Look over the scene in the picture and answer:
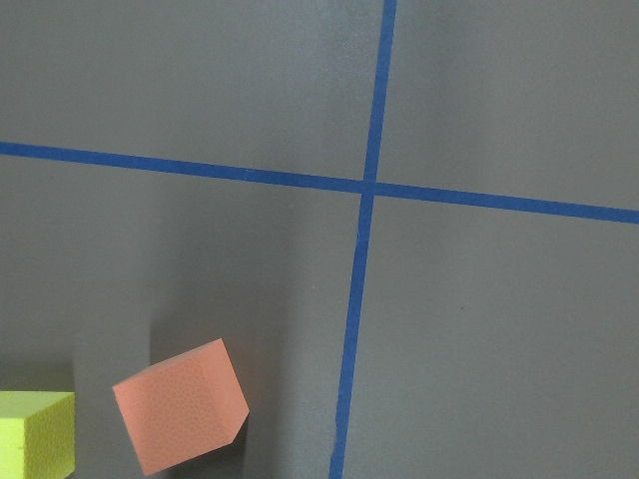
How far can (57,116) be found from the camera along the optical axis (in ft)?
1.20

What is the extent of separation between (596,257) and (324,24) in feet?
0.91

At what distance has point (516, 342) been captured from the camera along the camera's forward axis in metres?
0.35

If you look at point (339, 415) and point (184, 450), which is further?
point (339, 415)

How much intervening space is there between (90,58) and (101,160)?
8.3cm

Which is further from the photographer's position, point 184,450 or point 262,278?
point 262,278

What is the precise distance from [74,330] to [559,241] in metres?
0.38

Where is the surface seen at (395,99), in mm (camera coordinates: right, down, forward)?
(59, -108, 359)

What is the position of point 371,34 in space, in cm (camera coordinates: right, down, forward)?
(4.1, -16.0, 36.1)

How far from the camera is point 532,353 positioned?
0.35 metres

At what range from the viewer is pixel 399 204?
357 millimetres

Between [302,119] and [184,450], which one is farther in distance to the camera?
[302,119]

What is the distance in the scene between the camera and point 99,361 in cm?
35.8

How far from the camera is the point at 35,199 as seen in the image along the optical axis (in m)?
0.36

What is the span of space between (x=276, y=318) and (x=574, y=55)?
12.17 inches

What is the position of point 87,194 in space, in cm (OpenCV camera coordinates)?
(-18.3, -3.4, 36.3)

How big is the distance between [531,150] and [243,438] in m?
0.31

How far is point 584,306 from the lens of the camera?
0.35 m

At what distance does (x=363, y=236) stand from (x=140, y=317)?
0.607 feet

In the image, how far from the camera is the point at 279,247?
35.8 centimetres

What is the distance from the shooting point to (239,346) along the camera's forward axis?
0.36 m
